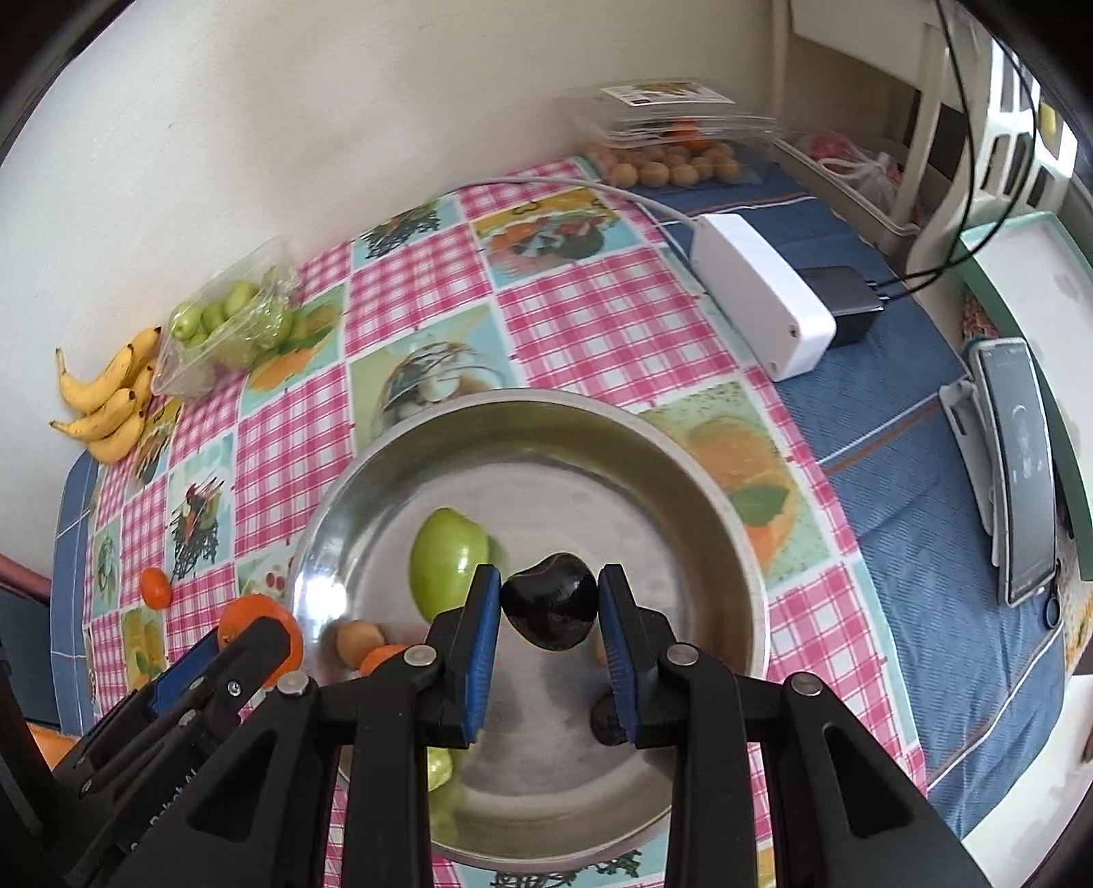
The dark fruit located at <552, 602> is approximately 2.7 cm in width.
